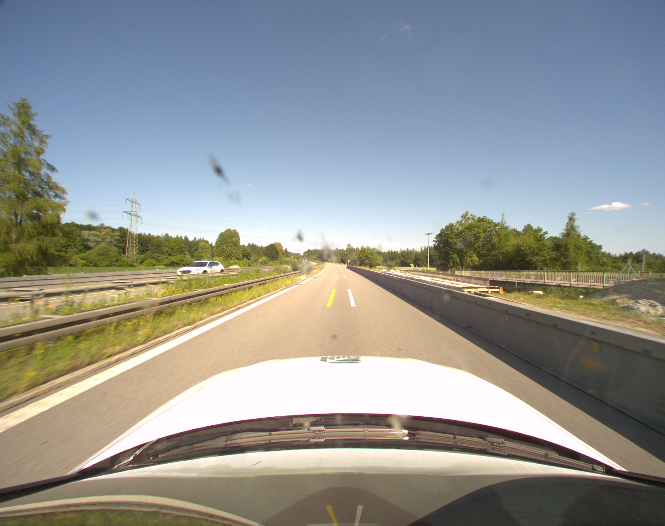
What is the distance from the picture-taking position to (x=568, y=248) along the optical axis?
34465 mm

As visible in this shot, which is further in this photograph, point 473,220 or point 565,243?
point 473,220

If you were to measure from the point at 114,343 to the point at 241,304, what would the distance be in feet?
15.5

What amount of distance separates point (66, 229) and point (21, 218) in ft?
8.20

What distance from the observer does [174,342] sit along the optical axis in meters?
5.00

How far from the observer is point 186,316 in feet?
20.8

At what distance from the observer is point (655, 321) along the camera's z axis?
619cm

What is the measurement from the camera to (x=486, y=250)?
165 ft

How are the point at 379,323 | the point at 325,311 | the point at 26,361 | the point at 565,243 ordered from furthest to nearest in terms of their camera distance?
the point at 565,243
the point at 325,311
the point at 379,323
the point at 26,361

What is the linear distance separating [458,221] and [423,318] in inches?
2451

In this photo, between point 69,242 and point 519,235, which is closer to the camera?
point 69,242

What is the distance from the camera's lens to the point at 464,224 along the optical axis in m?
58.5

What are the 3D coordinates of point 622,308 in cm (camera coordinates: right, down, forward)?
(856, 138, 746)

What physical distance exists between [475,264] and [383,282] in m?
52.9

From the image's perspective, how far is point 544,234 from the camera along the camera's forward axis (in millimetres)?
38514

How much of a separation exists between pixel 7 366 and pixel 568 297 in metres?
14.4

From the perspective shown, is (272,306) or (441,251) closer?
(272,306)

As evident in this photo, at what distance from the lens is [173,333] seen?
17.8ft

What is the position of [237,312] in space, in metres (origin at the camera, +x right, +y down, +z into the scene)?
(-3.23, 1.62, 8.03)

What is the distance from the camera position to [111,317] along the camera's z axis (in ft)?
15.3

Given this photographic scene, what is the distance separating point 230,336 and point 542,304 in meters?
10.1

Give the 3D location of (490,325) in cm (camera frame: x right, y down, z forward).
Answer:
(298, 121, 483)

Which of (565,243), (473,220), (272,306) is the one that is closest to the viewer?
(272,306)
